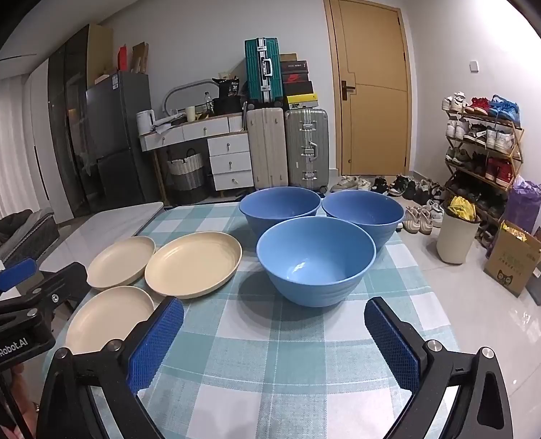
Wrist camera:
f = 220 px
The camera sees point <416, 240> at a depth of one hundred fourteen centimetres.
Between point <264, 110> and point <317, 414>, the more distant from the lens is point <264, 110>.
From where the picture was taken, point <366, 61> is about one hundred seventy-one centimetres away.
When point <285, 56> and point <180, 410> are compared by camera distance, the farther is point <285, 56>.
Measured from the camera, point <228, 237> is forty-six centimetres away.
